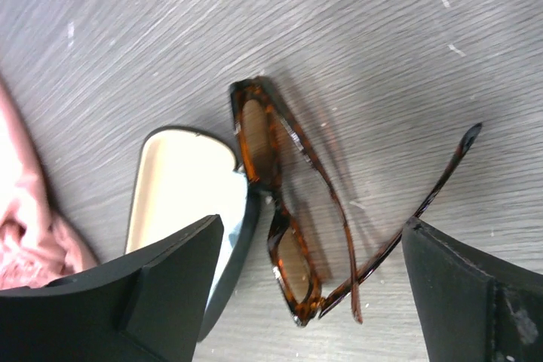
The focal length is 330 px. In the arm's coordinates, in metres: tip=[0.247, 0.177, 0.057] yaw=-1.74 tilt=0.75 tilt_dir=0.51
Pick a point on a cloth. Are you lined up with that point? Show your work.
Cloth: at (45, 254)
Where the gripper would land, going straight down: (354, 192)
Offset right in the picture ≈ -0.390 m
Offset up in the picture ≈ -0.140 m
Picture right, in the arm's axes = (cos(yaw), sin(yaw)) = (cos(-1.74), sin(-1.74)) = (-0.168, -0.986)
Picture up, in the arm's axes = (-sin(yaw), cos(yaw)) = (0.986, -0.168)
Move = offset right × picture right + offset up × picture up = -0.390 × (-0.168, -0.986) + (-0.140) × (0.986, -0.168) = (-0.073, 0.408) m
Goal = tip + move = (0.247, 0.177) + (-0.073, 0.408) = (0.174, 0.585) m
Length of the move = √((-0.073)² + 0.408²) = 0.414 m
Lined up (within 0.02 m)? 0.414 ≥ 0.02, so no
